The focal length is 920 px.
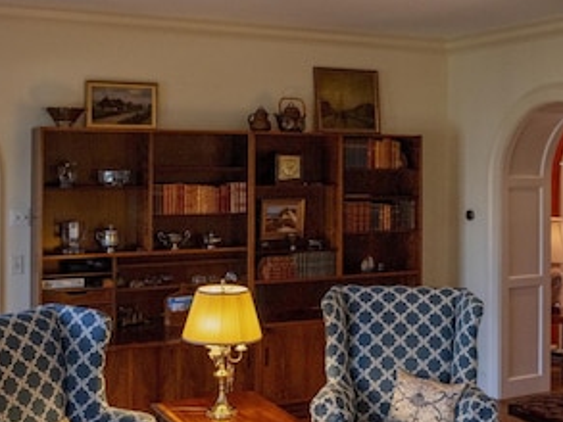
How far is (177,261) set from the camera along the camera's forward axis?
6.31 metres

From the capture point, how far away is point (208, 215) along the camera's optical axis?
6.36m

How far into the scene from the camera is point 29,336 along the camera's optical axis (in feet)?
12.4

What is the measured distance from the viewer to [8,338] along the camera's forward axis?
3.69 metres

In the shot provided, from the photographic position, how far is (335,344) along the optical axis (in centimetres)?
452

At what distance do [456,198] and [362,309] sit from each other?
265 cm

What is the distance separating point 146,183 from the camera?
19.6 feet

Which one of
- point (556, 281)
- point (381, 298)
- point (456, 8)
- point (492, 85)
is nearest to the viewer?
point (381, 298)

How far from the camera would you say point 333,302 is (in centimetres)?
461

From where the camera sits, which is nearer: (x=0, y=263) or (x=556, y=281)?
(x=0, y=263)

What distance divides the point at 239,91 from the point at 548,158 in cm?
232

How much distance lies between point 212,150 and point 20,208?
4.30 feet

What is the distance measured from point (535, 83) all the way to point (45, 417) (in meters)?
3.95

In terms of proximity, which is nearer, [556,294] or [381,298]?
[381,298]

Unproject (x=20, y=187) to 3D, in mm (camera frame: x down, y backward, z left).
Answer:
(-145, -5879, 1603)

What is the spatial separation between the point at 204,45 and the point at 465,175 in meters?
2.17

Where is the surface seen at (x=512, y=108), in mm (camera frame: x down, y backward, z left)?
(-718, -6351, -1606)

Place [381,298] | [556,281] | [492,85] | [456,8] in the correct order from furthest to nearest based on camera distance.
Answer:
[556,281], [492,85], [456,8], [381,298]

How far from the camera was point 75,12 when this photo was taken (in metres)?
5.91

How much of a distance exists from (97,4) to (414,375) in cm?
295

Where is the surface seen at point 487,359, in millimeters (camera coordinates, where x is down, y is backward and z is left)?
(1103, -6719, -1522)

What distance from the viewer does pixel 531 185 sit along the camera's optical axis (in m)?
6.71

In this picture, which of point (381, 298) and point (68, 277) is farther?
point (68, 277)
